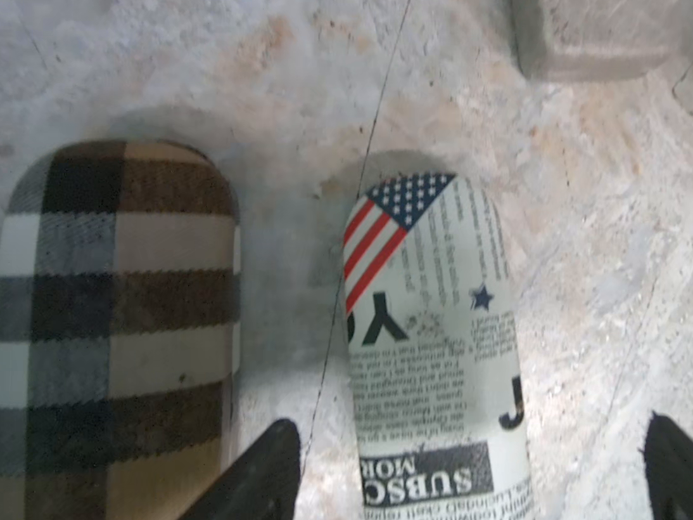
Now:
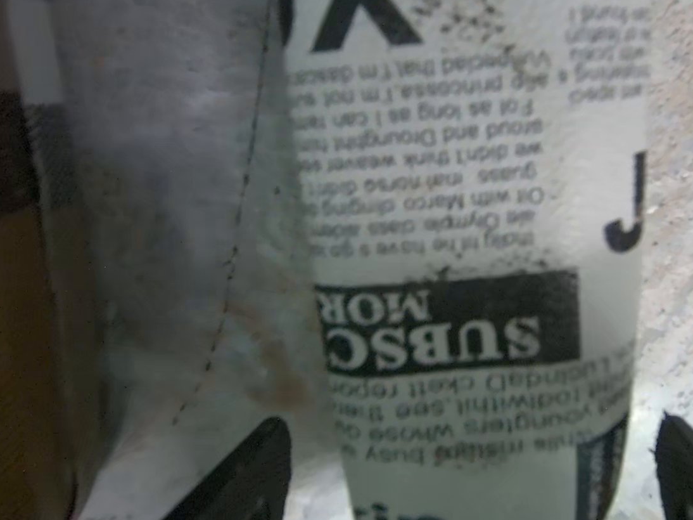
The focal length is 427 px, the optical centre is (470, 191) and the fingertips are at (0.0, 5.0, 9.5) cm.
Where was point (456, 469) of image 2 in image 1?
out of view
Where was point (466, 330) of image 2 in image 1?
[434, 478]
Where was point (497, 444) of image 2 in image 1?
out of view
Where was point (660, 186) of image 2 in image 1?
[559, 375]
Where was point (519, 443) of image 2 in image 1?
out of view
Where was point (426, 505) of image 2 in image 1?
out of view
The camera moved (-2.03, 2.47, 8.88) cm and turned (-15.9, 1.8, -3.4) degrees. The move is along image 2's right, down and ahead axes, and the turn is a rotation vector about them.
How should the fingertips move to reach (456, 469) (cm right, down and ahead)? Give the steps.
Same point in image 1: out of view, so can't triangulate
Depth by eye ≈ 7.6 cm
Right of the camera ≈ -0.3 cm
Down from the camera ≈ 4.7 cm
Offset = (right, down, depth) − fingertips = (-0.3, 4.7, 7.6) − (0.0, 5.0, 9.5) = (-0.3, -0.3, -1.9) cm
If I closed now, would that point be between the fingertips? maybe
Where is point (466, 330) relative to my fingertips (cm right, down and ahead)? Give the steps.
Same point in image 1: (434, 478)
Lens distortion: small
With the camera's turn undone = (434, 478) rotated by (15.9, -1.8, 3.4) degrees = (414, 328)
Disparity in x = 414 − 466 = -52 px
Pixels from centre = 414 − 470 = -56 px
Depth = (focal length × move right − pixels from centre × move ahead) ÷ disparity = (427 × (-2.03) − (-56) × 8.88) ÷ (-52) = (-866.81 − (-497.28)) ÷ (-52) = -369.53 ÷ (-52) = 7.1 cm
Right of the camera = (x − centre x) × depth ÷ focal length = (466 − 470) × 7.1 ÷ 427 = -0.1 cm
Down from the camera = (y − centre y) × depth ÷ focal length = (330 − 191) × 7.1 ÷ 427 = 2.3 cm
Offset = (right, down, depth) − fingertips = (-0.1, 2.3, 7.1) − (0.0, 5.0, 9.5) = (-0.1, -2.7, -2.4) cm
If I closed now, would that point be between the fingertips? no
